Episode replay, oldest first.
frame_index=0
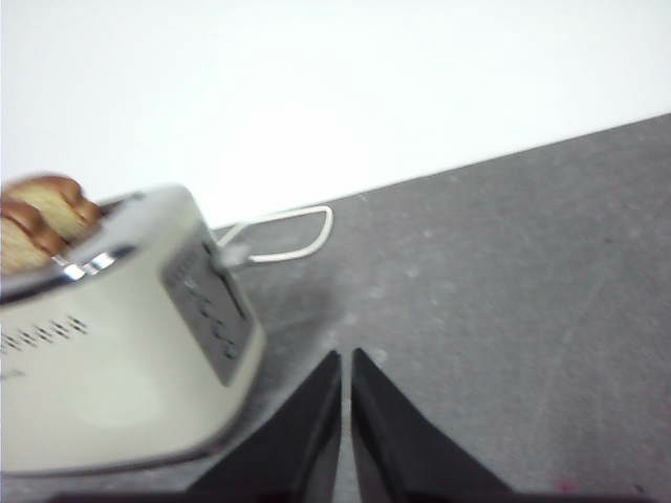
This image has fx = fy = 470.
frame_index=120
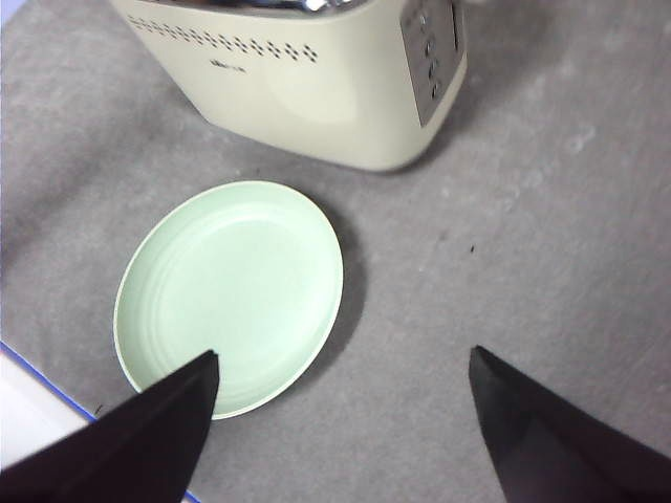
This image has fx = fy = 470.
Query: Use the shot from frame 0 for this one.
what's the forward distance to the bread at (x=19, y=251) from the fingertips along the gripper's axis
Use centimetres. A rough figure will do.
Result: 20 centimetres.
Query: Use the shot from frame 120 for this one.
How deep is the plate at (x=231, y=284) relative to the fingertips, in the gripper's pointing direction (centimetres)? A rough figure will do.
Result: Approx. 26 centimetres.
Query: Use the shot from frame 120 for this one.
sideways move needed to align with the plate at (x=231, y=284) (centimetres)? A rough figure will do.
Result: It comes to 10 centimetres to the left.
